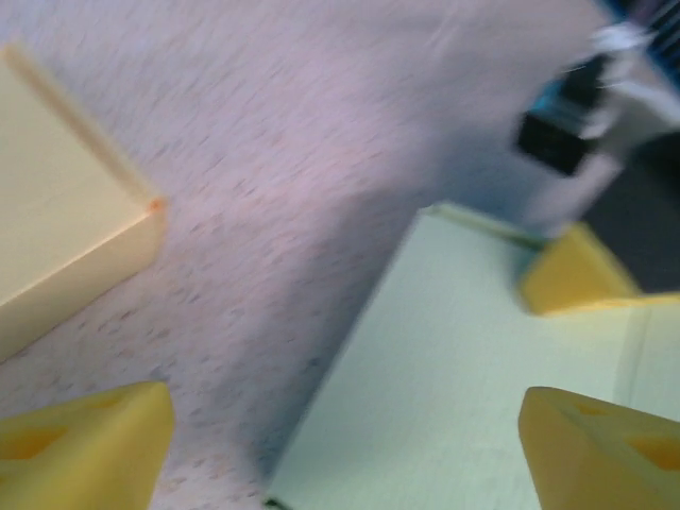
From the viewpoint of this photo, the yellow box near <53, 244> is 15.1 cm away.
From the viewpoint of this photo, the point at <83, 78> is 23.1 cm away.
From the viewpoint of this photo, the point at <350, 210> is 25.9 cm away.
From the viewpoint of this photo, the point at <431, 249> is 19.9 cm away.
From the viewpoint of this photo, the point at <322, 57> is 30.8 cm away.
